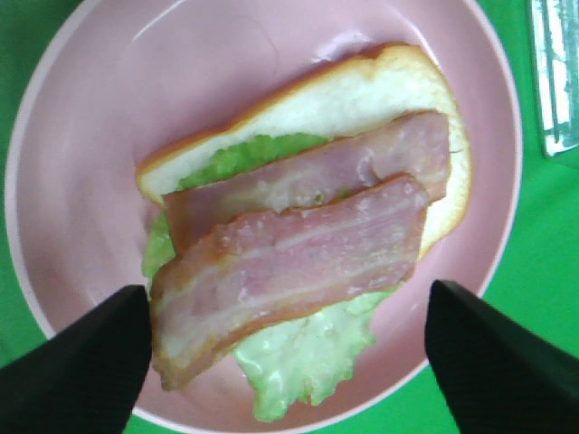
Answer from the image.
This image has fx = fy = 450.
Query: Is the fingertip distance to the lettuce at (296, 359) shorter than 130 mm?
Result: Yes.
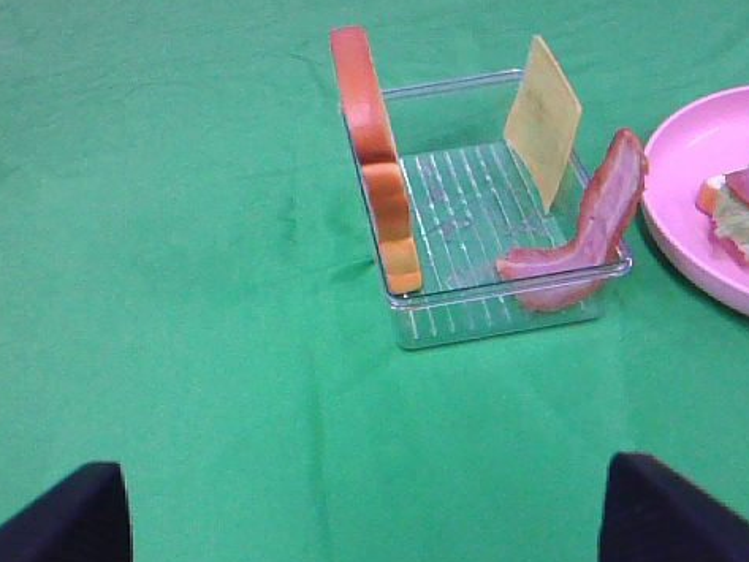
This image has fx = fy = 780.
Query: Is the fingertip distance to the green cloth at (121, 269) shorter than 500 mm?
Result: Yes.
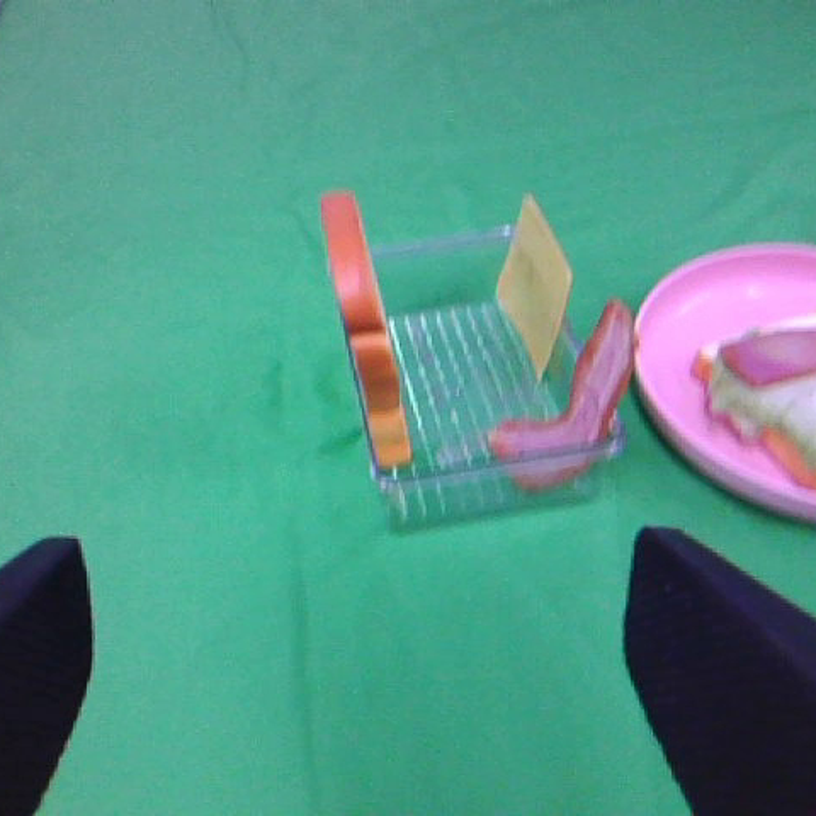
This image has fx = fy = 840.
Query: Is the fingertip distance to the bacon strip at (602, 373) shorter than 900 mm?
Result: Yes.
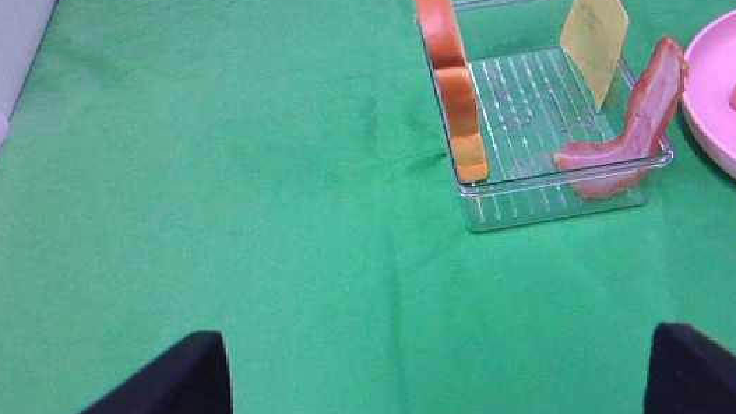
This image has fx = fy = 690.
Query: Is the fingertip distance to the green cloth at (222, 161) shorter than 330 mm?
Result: No.
